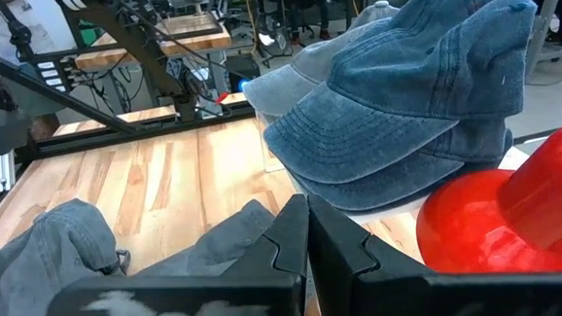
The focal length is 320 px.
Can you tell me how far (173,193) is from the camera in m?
0.575

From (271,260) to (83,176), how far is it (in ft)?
2.348

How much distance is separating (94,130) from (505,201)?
2.809 ft

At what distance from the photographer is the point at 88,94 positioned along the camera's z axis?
1890mm

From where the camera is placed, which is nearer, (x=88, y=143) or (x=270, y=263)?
(x=270, y=263)

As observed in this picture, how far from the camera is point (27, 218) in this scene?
550 mm

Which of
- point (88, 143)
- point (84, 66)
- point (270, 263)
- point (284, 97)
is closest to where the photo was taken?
point (270, 263)

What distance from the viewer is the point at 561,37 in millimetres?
2897

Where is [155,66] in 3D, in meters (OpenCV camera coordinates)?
(-0.257, -0.186, 0.643)

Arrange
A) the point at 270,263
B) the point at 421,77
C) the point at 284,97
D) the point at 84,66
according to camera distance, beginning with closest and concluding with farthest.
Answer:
the point at 270,263
the point at 421,77
the point at 284,97
the point at 84,66

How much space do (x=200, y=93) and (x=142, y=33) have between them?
215mm

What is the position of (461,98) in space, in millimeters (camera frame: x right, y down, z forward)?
(131, -43, 227)

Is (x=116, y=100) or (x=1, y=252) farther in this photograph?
(x=116, y=100)

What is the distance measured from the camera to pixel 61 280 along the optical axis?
0.344 metres

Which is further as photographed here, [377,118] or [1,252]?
[1,252]

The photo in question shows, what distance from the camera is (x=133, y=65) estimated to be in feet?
5.720

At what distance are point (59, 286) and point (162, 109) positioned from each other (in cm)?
62.5

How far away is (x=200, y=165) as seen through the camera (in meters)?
0.644

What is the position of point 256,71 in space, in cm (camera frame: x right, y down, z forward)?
(-19.4, -68.0, 248.3)

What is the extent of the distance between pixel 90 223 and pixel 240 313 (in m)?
0.422

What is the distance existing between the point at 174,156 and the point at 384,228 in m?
0.457

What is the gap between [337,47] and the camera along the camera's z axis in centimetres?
30.4

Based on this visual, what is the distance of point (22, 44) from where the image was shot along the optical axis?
169.2 centimetres
